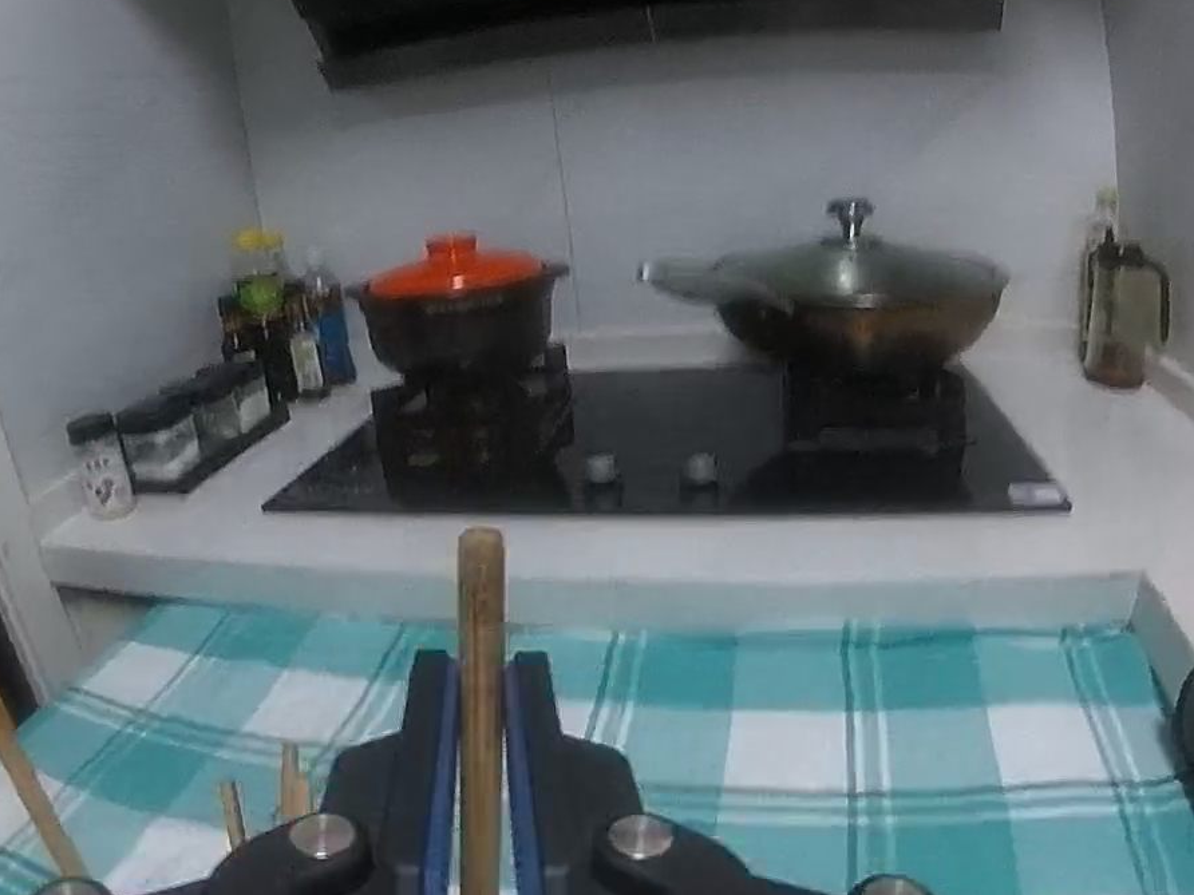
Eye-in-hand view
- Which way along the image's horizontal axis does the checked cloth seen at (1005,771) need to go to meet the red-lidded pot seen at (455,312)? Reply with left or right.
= left
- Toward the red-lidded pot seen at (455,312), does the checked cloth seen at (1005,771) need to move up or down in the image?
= up
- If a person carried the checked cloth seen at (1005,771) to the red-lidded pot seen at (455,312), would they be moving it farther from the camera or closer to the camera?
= farther
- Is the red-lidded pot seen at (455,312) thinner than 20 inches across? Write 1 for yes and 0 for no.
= 1
